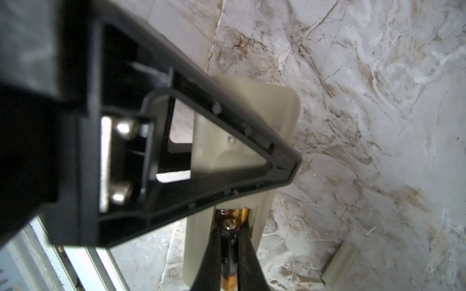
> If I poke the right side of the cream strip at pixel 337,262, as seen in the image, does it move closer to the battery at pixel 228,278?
yes
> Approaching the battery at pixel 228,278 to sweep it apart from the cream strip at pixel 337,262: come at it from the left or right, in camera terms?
right
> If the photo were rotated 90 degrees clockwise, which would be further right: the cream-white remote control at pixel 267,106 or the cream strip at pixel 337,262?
the cream-white remote control
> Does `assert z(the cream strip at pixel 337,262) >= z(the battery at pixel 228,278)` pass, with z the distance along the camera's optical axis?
yes
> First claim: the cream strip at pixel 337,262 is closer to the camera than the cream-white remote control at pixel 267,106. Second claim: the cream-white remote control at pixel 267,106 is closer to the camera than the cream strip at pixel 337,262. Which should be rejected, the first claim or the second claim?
the first claim
